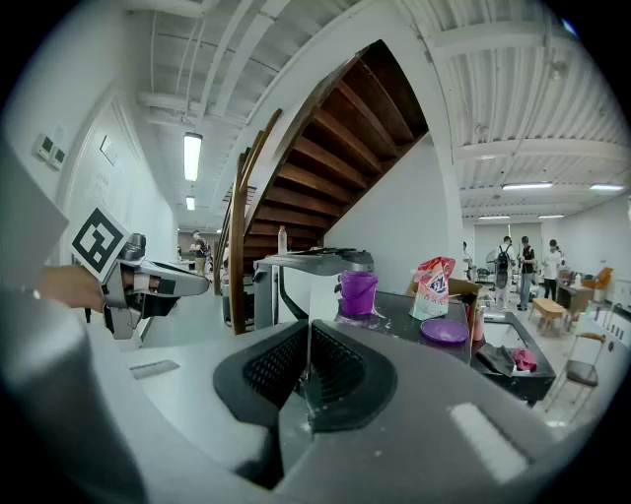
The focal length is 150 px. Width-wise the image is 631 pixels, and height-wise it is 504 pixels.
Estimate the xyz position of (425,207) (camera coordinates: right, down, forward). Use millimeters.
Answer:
(1191, -439, 1347)

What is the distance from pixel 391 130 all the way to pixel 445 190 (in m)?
0.833

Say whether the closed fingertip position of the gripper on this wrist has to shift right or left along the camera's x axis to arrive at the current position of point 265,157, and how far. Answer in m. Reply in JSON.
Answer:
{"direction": "left", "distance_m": 0.475}

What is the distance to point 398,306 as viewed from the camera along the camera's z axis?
0.622 meters

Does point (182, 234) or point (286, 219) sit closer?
point (286, 219)

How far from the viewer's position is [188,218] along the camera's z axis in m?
3.695

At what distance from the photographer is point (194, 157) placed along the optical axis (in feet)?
4.470

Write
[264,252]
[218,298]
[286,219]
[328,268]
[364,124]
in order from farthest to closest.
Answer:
1. [218,298]
2. [264,252]
3. [286,219]
4. [364,124]
5. [328,268]

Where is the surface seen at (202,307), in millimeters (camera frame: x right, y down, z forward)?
(-2279, 1221, 2527)

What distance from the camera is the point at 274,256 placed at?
106.9cm

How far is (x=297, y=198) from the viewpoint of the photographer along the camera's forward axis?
159.3cm

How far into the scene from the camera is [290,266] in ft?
3.019

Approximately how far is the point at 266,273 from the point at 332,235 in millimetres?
1392

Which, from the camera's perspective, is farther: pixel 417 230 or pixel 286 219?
pixel 286 219

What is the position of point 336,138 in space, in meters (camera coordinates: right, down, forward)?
(0.194, -0.933, 1.089)

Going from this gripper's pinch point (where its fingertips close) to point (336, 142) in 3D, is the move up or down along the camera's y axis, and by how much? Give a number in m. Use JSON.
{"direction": "up", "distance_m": 0.984}

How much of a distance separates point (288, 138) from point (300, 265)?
95.5 cm

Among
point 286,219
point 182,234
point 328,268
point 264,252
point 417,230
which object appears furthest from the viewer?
point 182,234

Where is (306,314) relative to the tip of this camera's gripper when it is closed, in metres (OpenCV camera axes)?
(-0.039, 0.341, 0.734)

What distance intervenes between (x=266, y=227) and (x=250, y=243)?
295 mm

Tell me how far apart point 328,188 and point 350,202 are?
1.471ft

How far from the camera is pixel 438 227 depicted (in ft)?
4.161

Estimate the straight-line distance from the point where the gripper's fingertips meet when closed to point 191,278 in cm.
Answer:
17.5

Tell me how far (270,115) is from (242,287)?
6.055 feet

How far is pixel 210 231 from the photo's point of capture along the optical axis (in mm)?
4340

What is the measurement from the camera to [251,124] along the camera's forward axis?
1.151 m

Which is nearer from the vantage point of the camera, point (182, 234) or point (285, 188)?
point (285, 188)
